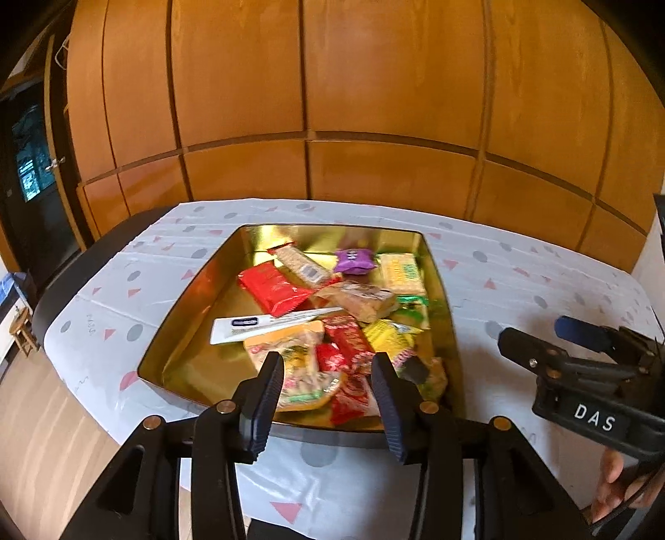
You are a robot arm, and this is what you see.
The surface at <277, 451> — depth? Maybe 178 millimeters.
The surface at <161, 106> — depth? Maybe 469 millimeters.
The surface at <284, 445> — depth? Maybe 182 millimeters.
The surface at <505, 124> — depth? Maybe 354 millimeters.
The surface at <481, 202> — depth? Maybe 488 millimeters.
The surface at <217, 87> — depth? Maybe 433 millimeters.
